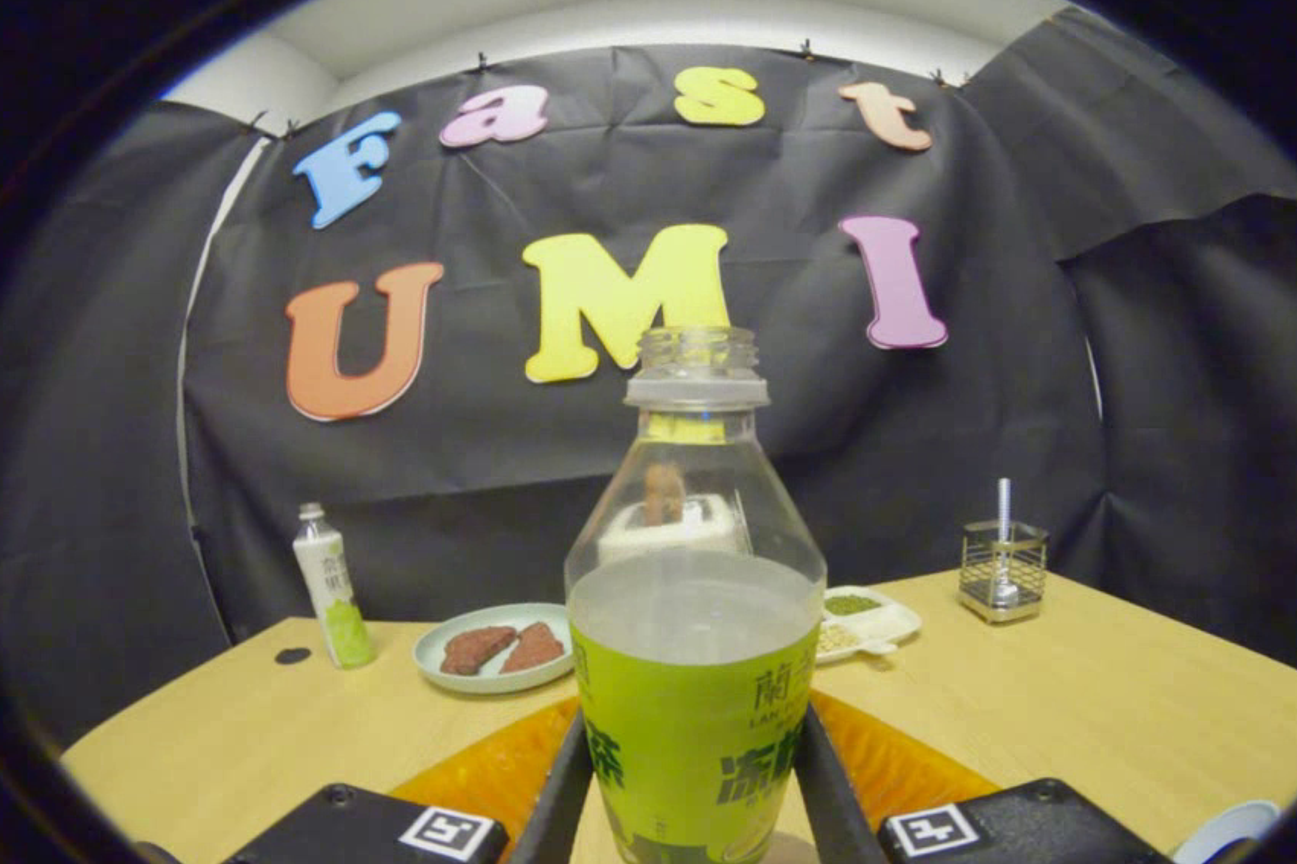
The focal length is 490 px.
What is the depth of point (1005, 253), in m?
0.678
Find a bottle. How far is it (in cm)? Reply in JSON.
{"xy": [695, 570], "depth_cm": 9.5}
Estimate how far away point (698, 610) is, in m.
0.093
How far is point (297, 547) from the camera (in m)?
0.384
